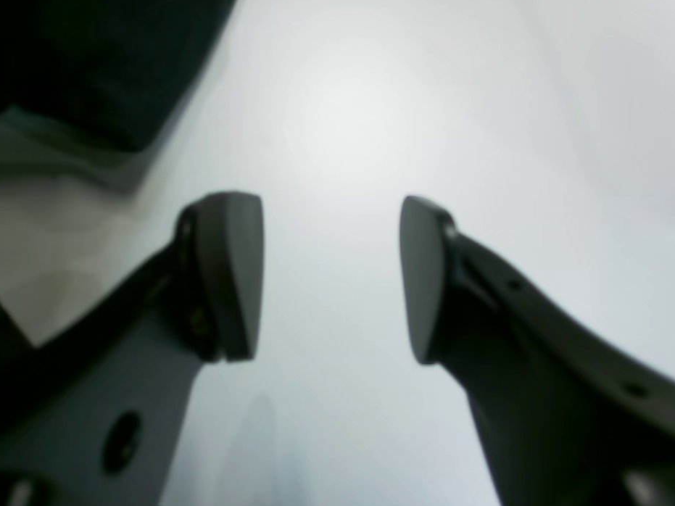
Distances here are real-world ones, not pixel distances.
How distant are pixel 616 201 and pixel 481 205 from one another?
95 mm

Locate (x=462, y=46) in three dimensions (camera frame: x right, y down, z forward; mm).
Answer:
(82, -135, 261)

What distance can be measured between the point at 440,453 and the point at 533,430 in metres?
0.14

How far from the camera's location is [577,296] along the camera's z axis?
0.23 m

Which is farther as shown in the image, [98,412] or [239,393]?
[239,393]

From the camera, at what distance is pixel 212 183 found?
7.89 inches

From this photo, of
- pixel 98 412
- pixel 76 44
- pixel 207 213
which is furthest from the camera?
pixel 76 44

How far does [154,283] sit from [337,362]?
4.97 inches

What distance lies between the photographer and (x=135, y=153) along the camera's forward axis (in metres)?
0.20

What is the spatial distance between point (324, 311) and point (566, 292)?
13.9 centimetres

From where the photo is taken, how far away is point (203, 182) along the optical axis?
0.656 feet

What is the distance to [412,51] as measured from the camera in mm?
251

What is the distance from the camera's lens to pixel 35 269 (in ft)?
0.57

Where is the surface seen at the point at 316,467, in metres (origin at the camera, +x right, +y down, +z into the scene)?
(-0.009, 0.095, 0.175)

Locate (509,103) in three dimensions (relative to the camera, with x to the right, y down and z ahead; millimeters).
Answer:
(110, -96, 256)

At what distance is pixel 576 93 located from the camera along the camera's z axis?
0.887 feet

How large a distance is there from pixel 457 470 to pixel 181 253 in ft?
0.57

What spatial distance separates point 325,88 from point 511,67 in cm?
13.0

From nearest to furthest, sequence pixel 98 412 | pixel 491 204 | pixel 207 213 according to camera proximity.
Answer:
pixel 98 412
pixel 207 213
pixel 491 204

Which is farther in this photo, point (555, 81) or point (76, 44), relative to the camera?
point (555, 81)

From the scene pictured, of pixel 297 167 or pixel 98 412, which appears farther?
pixel 297 167

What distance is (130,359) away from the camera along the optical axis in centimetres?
6.6

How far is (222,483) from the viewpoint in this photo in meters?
0.17
